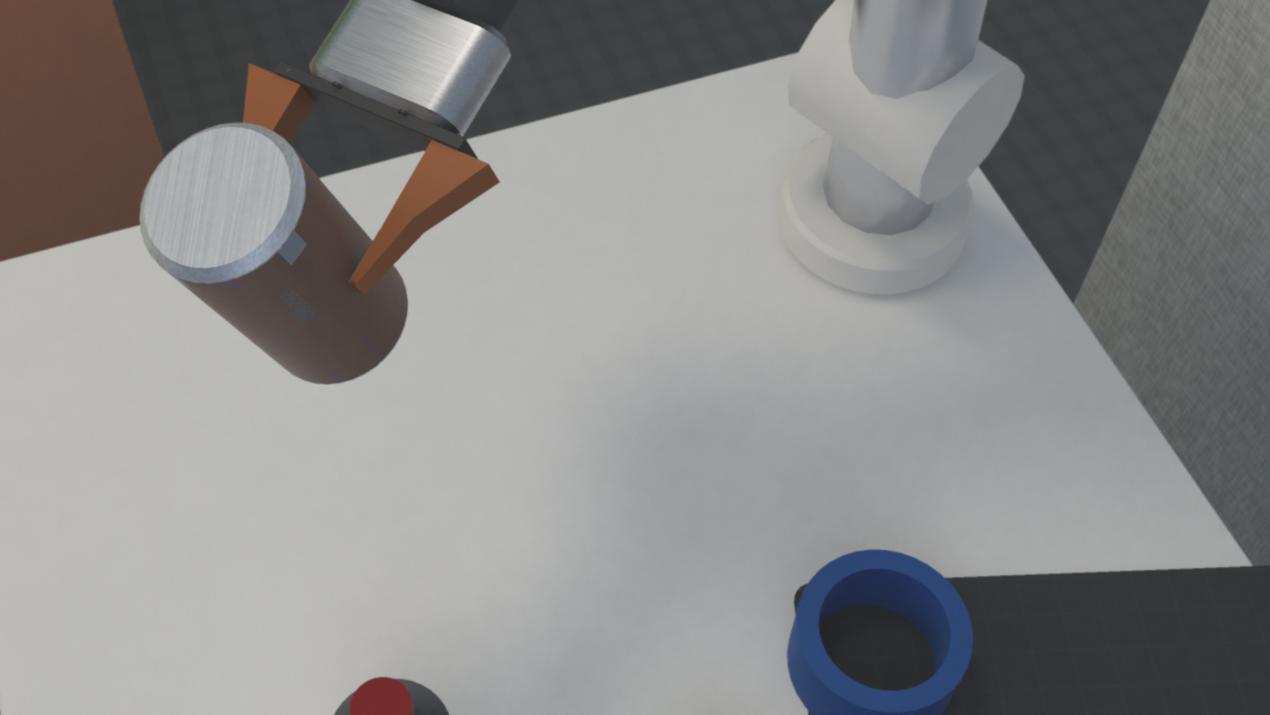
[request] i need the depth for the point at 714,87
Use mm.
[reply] 1177 mm.
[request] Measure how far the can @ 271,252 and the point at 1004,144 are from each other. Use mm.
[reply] 1887 mm.
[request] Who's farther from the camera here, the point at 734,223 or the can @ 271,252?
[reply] The point at 734,223.
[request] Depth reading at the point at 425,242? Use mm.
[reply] 1080 mm.
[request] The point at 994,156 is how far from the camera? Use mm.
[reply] 2268 mm.
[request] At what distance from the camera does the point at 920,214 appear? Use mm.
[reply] 1045 mm.
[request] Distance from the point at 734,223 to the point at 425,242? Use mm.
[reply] 224 mm.
